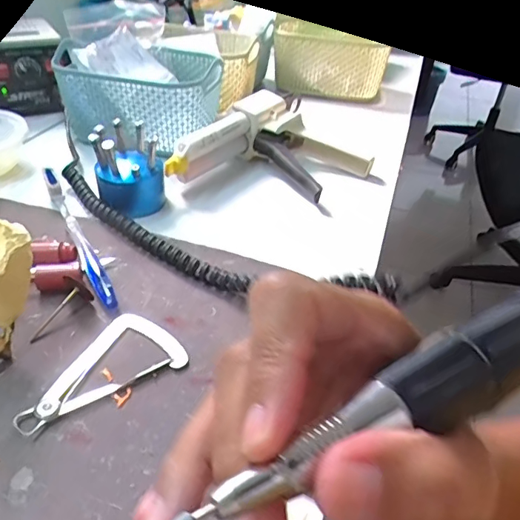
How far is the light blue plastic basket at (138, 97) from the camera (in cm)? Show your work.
Endpoints: (52, 70), (219, 99)
True size ≈ 18.7 cm
Size in pixels = sqrt((219 - 52)^2 + (99 - 70)^2) = 169 px
Focal length ≈ 480 px
Distance from the camera = focal length * true size / size in pixels = 480 * 18.7 / 169 = 53.1 cm
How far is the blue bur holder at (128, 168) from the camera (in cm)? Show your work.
Endpoints: (139, 121), (139, 218)
True size ≈ 8.6 cm
Size in pixels = 218 - 121 = 97 px
Distance from the camera = focal length * true size / size in pixels = 480 * 8.6 / 97 = 42.6 cm
